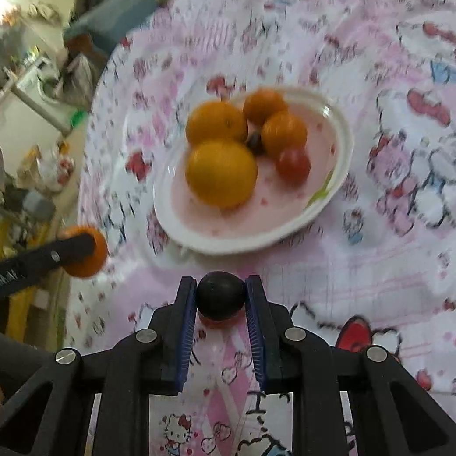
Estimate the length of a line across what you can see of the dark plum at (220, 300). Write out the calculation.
Physical size: about 2.2 cm
Edges: (220, 271), (220, 321)
Size in the image = 321 - 271 = 50 px
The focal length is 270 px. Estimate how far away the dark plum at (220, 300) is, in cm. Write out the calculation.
Distance from the camera = focal length * physical size / size in the image = 270 * 2.2 / 50 = 11.9 cm
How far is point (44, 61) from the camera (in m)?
2.02
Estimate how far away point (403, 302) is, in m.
0.13
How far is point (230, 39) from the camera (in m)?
0.40
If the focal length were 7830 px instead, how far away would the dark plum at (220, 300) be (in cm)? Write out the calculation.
Distance from the camera = focal length * physical size / size in the image = 7830 * 2.2 / 50 = 344.5 cm
